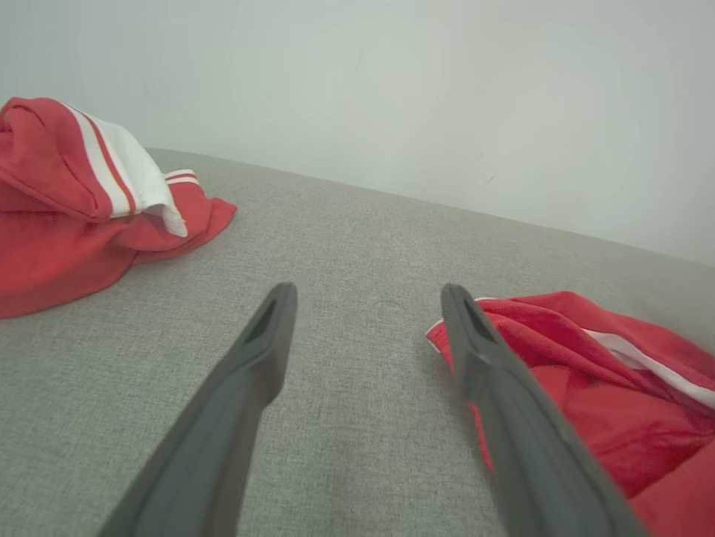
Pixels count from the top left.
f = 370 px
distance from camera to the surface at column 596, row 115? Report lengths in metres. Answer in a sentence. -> From where the picture was taken, the surface at column 596, row 115 is about 0.571m away.
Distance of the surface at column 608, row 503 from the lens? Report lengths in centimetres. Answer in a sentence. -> From the viewpoint of this photo, the surface at column 608, row 503 is 5.1cm away.
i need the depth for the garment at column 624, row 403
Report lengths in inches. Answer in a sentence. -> The distance between the lens and the garment at column 624, row 403 is 8.3in.
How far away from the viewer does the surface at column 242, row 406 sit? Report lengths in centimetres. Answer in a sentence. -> Looking through the camera, the surface at column 242, row 406 is about 7.0cm away.
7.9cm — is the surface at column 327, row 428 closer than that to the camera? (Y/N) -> N
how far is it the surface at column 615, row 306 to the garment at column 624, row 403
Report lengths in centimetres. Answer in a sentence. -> The actual distance between the surface at column 615, row 306 and the garment at column 624, row 403 is close to 13.7cm.
